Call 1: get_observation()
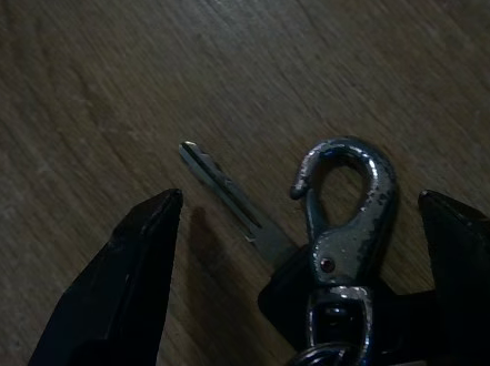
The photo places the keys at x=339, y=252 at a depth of 11.4 centimetres.
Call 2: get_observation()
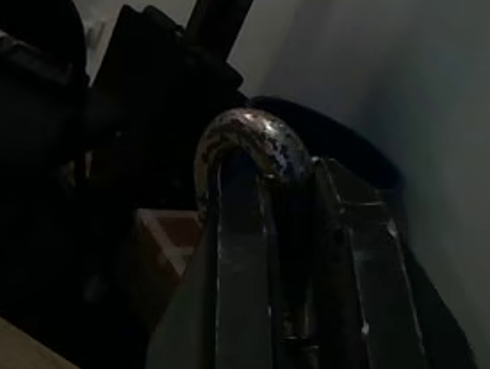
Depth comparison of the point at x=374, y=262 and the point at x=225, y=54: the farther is the point at x=225, y=54.
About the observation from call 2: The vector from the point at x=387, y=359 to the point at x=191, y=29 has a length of 123.2 centimetres.
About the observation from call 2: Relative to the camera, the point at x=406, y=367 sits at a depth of 6.9 centimetres.
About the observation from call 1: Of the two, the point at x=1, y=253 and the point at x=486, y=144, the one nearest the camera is the point at x=486, y=144.
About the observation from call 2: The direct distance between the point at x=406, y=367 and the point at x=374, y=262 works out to 1.4 centimetres.
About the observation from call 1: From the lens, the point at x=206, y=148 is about 12.8 centimetres away.
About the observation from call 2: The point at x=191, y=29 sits 126.1 centimetres from the camera.
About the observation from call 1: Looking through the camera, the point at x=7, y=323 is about 14.5 centimetres away.
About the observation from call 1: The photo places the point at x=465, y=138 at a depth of 11.3 centimetres.
